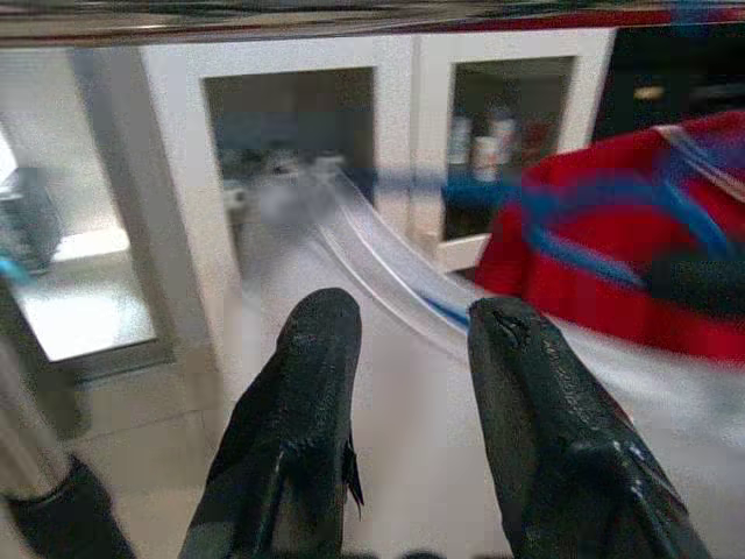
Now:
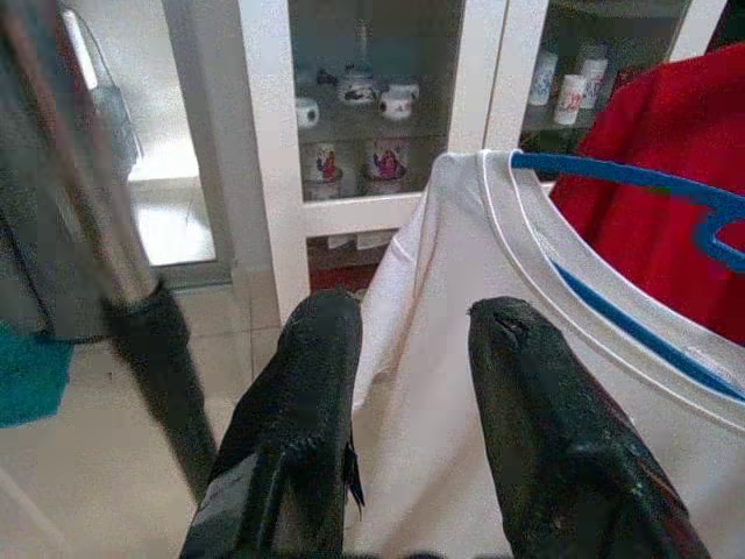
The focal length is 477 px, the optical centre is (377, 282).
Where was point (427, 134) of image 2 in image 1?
hidden
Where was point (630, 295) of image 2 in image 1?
hidden
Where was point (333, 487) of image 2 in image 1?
on the gripper
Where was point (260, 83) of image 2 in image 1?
[184, 169]
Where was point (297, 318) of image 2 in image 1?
on the gripper
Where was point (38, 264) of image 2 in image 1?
out of view
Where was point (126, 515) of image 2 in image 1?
out of view
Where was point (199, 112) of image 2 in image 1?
[125, 191]
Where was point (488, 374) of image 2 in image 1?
on the gripper
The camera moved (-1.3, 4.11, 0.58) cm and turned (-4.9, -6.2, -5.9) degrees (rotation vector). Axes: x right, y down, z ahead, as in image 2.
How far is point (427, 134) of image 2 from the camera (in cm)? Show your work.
In image 1: hidden, so can't triangulate
Depth by eye ≈ 83.3 cm
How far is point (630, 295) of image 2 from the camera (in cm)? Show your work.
In image 1: hidden, so can't triangulate
Depth by eye ≈ 24.4 cm
